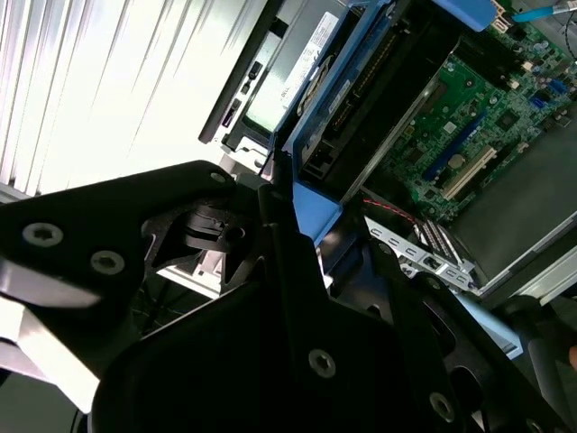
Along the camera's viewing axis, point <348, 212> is 0.142m out.
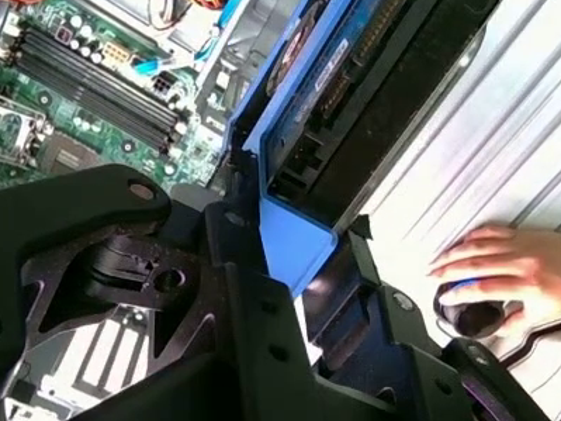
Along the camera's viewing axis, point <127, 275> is 0.104m out.
